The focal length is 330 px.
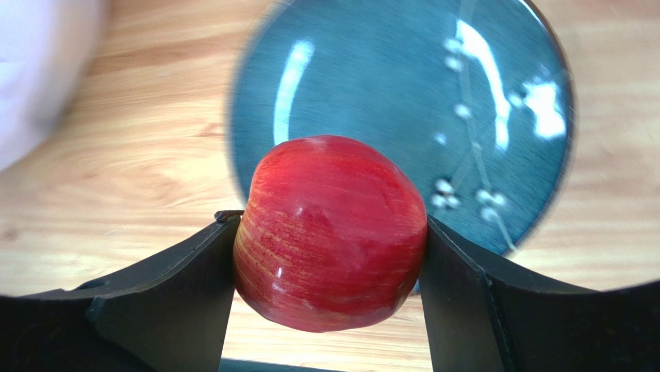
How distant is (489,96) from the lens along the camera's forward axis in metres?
0.20

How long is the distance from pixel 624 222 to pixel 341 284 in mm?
208

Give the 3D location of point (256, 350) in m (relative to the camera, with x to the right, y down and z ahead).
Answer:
(-0.060, 0.144, 0.288)

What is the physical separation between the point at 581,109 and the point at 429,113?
0.09m

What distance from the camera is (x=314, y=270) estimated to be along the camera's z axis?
0.10 m

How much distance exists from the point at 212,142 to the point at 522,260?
0.796 ft

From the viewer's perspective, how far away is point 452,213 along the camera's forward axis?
0.22 m

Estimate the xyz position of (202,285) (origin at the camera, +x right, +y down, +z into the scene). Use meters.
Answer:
(-0.038, 0.031, 0.103)

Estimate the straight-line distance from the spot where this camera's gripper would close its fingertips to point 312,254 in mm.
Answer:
51

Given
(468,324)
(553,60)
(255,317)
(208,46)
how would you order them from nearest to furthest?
1. (468,324)
2. (553,60)
3. (208,46)
4. (255,317)

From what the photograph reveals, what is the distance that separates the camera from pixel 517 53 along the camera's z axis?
0.612ft

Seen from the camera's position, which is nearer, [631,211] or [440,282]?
[440,282]

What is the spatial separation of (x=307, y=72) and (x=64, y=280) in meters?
0.32

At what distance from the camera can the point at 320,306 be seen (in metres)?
0.10

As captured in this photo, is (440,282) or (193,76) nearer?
(440,282)

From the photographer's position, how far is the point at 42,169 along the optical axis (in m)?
0.32

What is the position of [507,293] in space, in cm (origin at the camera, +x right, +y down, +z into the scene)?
(3.7, 2.2, 6.7)

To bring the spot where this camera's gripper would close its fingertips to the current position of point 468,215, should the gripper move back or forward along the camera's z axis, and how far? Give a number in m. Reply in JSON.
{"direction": "forward", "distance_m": 0.063}

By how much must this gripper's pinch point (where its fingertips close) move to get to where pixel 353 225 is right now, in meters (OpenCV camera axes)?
(0.009, -0.005, -0.047)

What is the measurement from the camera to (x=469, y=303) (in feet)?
0.28

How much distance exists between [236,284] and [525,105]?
0.603ft

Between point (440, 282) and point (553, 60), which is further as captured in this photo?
point (553, 60)

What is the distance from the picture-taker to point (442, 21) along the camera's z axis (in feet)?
0.65

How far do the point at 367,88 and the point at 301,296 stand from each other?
0.521ft

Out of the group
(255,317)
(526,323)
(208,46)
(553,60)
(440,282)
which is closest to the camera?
(526,323)

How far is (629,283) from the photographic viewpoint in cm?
20.9

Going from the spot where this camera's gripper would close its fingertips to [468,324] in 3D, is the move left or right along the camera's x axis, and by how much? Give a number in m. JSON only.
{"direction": "right", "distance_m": 0.038}
